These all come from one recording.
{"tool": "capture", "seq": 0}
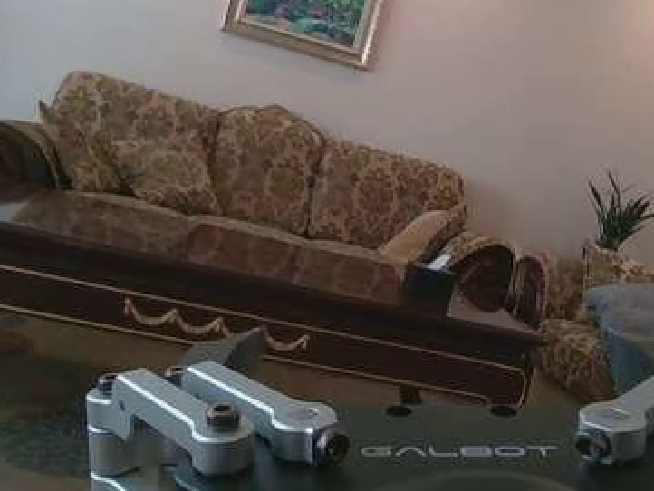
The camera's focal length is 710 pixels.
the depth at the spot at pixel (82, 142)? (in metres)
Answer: Roughly 3.1 metres
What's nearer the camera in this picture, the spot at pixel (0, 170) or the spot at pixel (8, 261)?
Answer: The spot at pixel (8, 261)
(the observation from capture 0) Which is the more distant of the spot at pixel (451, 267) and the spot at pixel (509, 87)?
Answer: The spot at pixel (509, 87)
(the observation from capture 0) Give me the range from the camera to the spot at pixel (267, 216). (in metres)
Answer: Roughly 3.5 metres
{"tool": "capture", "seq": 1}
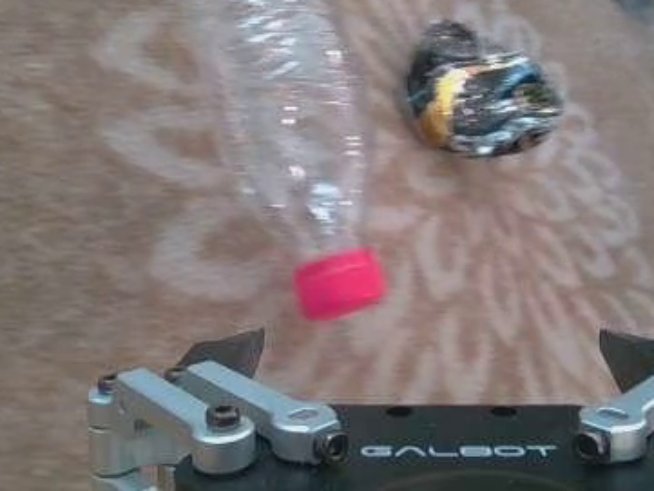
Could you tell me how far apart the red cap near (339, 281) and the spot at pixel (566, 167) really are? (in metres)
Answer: Roughly 0.3 metres
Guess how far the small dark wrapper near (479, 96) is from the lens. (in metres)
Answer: Roughly 0.4 metres
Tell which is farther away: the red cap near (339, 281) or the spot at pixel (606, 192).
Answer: The spot at pixel (606, 192)
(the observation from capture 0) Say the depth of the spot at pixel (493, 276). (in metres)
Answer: Roughly 3.1 metres
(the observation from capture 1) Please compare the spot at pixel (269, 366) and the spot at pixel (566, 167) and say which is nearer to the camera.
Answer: The spot at pixel (269, 366)
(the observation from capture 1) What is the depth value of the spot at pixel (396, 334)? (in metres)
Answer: Roughly 0.3 metres
